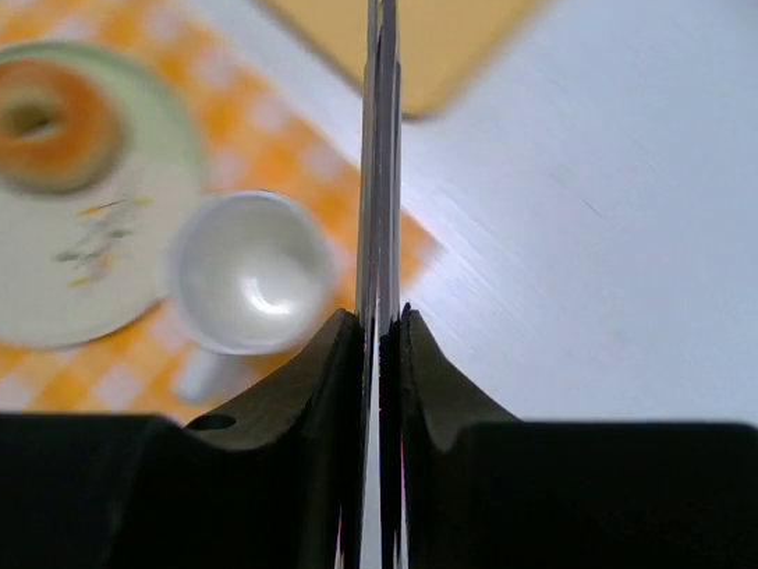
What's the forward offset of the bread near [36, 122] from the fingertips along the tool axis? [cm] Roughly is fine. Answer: 21 centimetres
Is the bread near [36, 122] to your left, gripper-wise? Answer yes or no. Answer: yes
